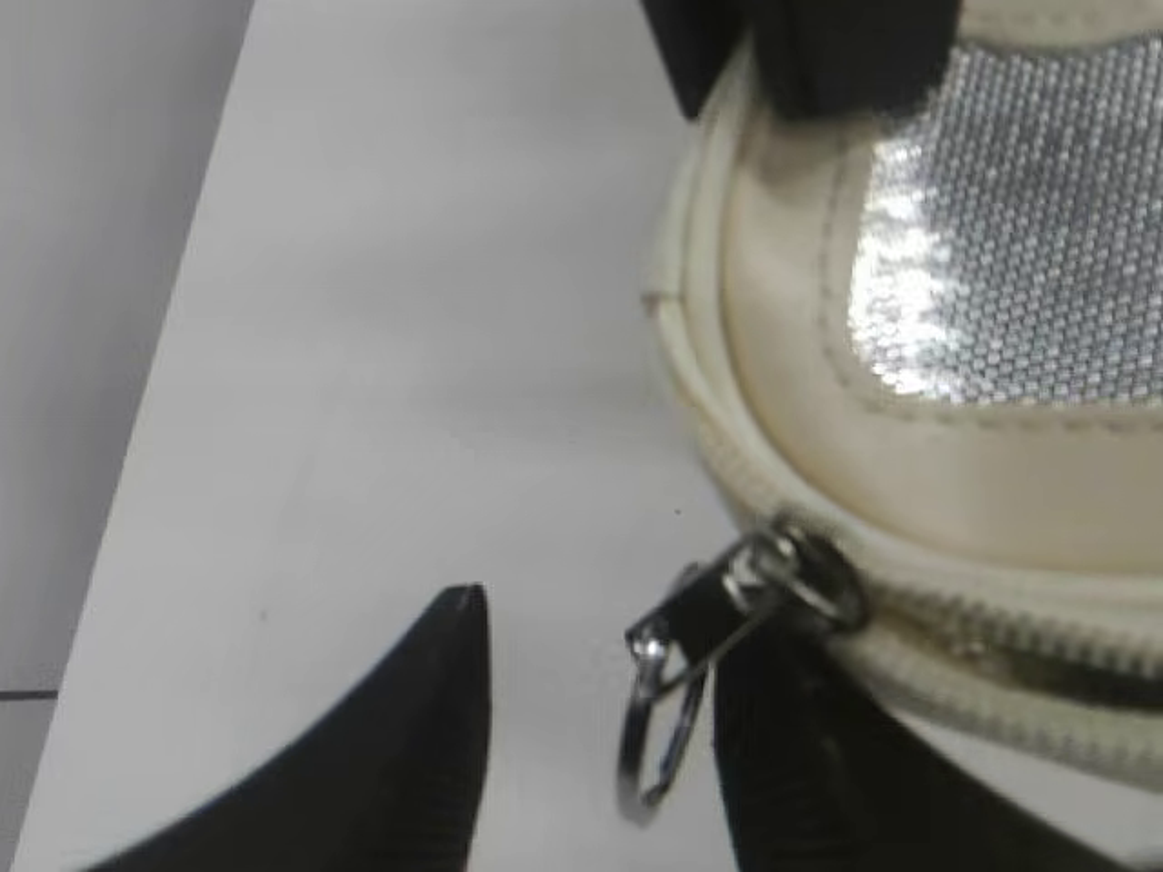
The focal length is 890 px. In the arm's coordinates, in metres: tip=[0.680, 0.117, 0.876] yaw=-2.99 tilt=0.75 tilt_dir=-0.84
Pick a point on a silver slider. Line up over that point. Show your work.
Silver slider: pixel (785, 569)
Spot straight below the gripper: (803, 652)
Error right in the picture ≈ 0.034 m, ignoring height (the point only appears left of the landing spot because of the viewpoint)
Error up in the picture ≈ 0.011 m
Picture right, in the arm's axes = (cos(yaw), sin(yaw)) = (cos(-2.99), sin(-2.99)) = (-0.989, -0.151)
Picture up, in the arm's axes = (-sin(yaw), cos(yaw)) = (0.151, -0.989)
Move = error right · picture right + error up · picture up = 0.034 · (-0.989, -0.151) + 0.011 · (0.151, -0.989) = (-0.032, -0.016) m
Target = tip + move = (0.680, 0.117) + (-0.032, -0.016) = (0.648, 0.101) m
Distance to move = √((-0.032)² + (-0.016)²) = 0.036 m
Lined up already (within 0.02 m)? 0.036 ≥ 0.02, so no
